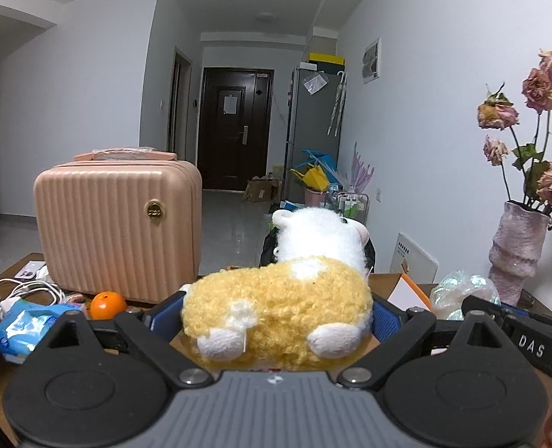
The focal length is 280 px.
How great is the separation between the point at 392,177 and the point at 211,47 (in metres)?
3.922

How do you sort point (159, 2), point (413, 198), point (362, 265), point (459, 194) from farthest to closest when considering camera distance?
point (159, 2) → point (413, 198) → point (459, 194) → point (362, 265)

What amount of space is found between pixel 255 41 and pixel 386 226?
12.113ft

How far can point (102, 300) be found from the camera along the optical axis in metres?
0.349

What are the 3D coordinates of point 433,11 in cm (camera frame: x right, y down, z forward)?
(81.4, -110.6, 95.5)

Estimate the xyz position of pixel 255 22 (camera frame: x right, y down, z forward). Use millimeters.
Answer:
(-293, -2888, 3243)

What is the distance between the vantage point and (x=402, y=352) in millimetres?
68

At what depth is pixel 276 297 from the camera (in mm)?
112

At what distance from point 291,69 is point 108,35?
9.848ft

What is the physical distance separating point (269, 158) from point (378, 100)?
2.960 metres

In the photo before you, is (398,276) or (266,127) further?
(266,127)

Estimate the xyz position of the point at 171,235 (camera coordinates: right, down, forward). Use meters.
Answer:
(-0.152, 0.016, 0.386)

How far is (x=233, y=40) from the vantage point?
3702 mm

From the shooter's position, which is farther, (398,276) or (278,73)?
(278,73)

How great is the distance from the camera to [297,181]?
9.612ft

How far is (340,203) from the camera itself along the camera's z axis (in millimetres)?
1934

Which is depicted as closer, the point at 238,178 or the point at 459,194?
the point at 459,194

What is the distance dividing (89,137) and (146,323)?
2931mm

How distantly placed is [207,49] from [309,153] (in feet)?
9.767

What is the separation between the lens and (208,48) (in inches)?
153.12

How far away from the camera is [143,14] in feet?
6.197

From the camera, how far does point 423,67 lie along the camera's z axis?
116.1cm

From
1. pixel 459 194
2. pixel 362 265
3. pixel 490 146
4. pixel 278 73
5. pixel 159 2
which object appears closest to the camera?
pixel 362 265
